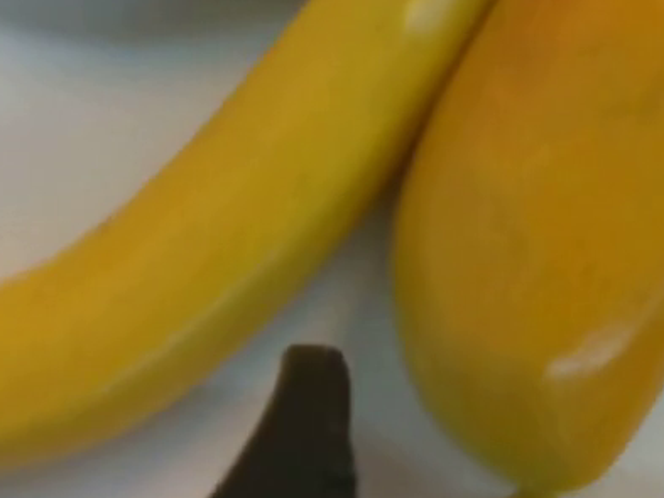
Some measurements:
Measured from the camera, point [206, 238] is 20.0 cm away.
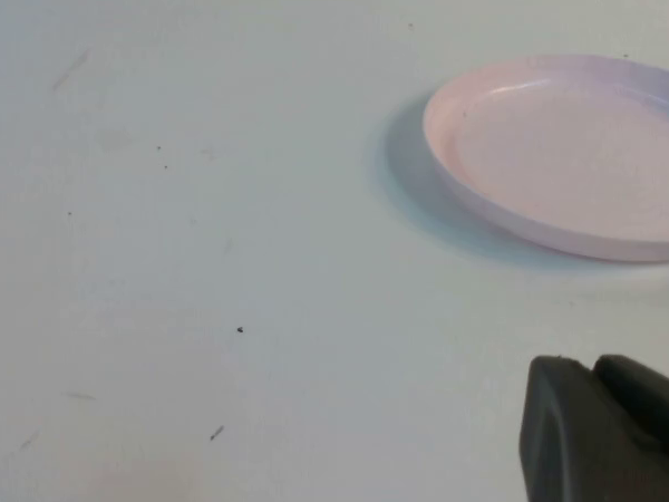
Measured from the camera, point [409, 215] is 34.7 cm away.
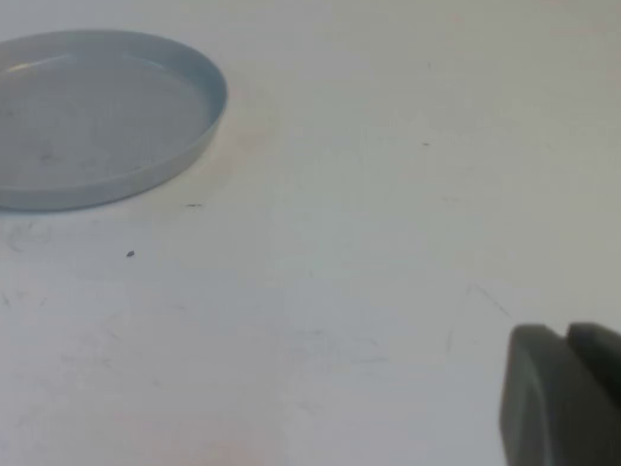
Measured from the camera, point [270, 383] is 29.3 cm away.
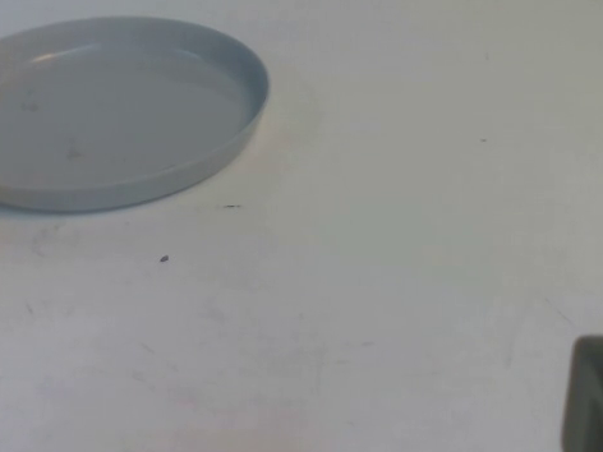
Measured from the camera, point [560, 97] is 45.7 cm away.
